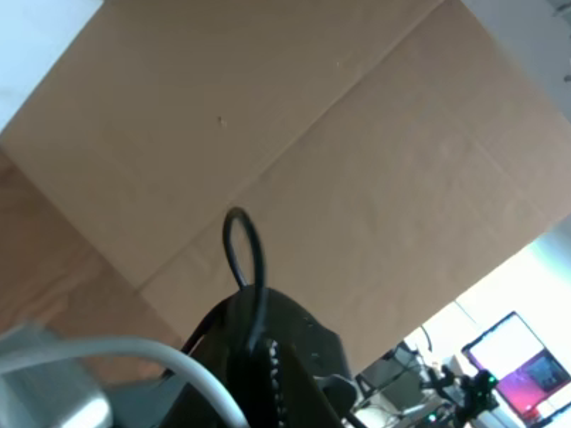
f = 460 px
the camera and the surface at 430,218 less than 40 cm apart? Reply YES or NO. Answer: NO
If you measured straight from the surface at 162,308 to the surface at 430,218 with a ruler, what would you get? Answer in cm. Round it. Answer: around 53 cm
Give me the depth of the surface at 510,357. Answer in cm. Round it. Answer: around 275 cm
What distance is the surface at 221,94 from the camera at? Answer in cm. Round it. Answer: around 78 cm
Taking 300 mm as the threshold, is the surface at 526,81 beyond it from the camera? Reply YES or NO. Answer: YES
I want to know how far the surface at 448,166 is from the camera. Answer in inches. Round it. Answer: around 31 in
